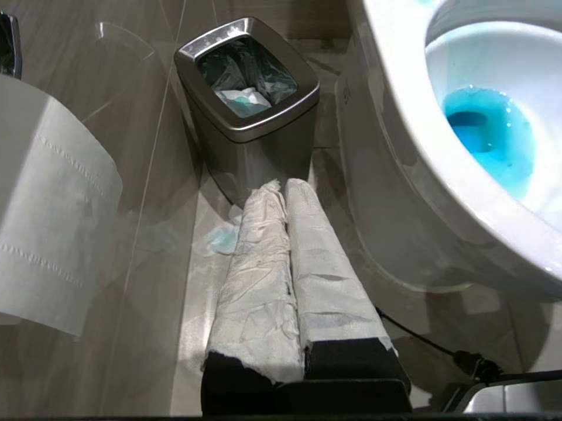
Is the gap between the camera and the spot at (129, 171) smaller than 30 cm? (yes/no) No
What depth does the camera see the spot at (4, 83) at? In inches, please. 5.9
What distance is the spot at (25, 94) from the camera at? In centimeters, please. 15.3
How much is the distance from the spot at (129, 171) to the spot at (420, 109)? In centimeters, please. 33.6
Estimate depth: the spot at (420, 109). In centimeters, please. 40.3
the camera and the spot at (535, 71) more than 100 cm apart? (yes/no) No
